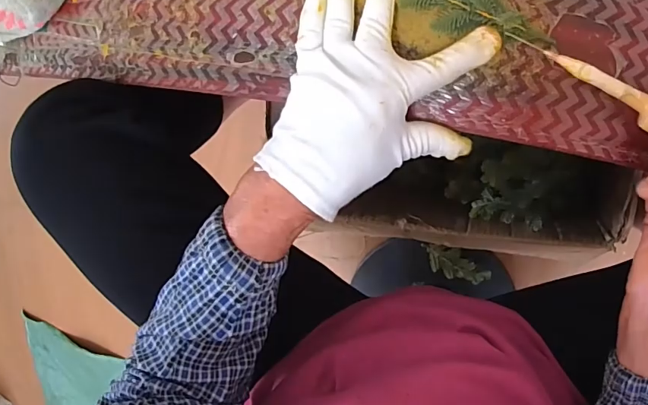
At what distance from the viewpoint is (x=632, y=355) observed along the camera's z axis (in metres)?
0.253

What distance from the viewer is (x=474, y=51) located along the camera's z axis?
0.891ft

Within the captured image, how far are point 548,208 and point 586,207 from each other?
7.2cm

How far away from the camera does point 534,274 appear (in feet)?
2.314

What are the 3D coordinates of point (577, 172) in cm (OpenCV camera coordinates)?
(29.2, -3.6, 48.8)

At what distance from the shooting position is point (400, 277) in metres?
0.775

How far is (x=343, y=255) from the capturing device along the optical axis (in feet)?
2.680

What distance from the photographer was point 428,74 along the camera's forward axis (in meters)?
0.277

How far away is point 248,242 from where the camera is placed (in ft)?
0.906

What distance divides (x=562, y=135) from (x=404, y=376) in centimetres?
20.2

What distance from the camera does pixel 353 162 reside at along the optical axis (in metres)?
0.270

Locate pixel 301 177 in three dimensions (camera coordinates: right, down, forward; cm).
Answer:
(-1.3, -1.4, 26.7)

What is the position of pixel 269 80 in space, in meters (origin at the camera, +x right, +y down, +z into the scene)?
(-0.043, -0.089, 0.339)

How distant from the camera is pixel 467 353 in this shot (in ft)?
1.048
